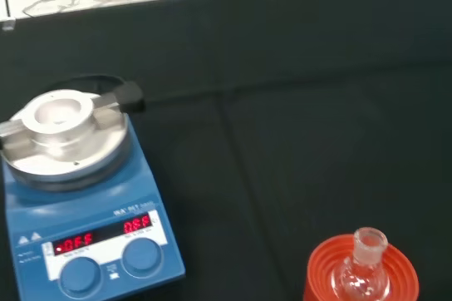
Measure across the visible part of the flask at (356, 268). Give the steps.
Physical span ≈ 4.0 cm
Edge pixels: (336, 268), (384, 268)
Span in pixels = 384 - 336 = 48 px
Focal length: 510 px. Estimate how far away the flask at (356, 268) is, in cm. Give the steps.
Depth = focal length * physical span / span in pixels = 510 * 4.0 / 48 = 42.5 cm
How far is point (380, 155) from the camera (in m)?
0.633
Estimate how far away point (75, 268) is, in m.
0.491
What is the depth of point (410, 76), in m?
0.744
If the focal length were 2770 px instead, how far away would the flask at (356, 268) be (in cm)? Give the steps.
Depth = focal length * physical span / span in pixels = 2770 * 4.0 / 48 = 230.8 cm
